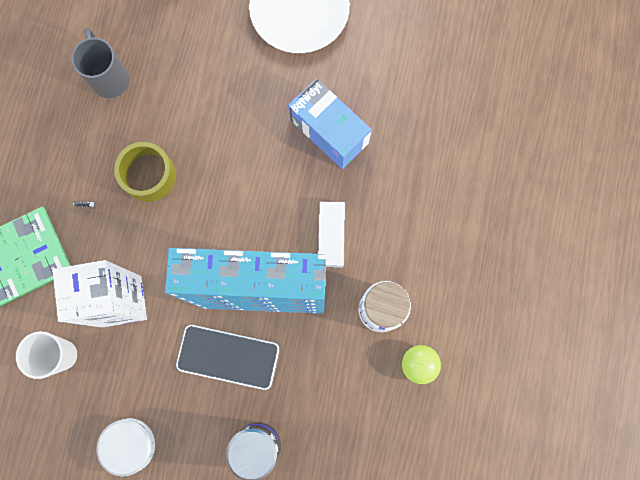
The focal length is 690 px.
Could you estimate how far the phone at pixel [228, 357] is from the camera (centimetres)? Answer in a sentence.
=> It's roughly 111.7 cm from the lens.
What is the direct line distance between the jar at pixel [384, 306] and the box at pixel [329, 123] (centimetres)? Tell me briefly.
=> Roughly 31.5 cm.
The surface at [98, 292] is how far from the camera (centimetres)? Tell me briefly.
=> Around 94.9 cm.
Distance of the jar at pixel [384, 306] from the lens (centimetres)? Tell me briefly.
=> 101.8 cm, roughly.
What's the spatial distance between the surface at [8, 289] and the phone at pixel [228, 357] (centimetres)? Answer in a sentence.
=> I get 38.3 cm.
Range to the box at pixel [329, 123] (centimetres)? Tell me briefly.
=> 111.5 cm.
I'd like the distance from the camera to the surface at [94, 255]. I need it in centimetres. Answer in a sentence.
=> Its depth is about 115.4 cm.
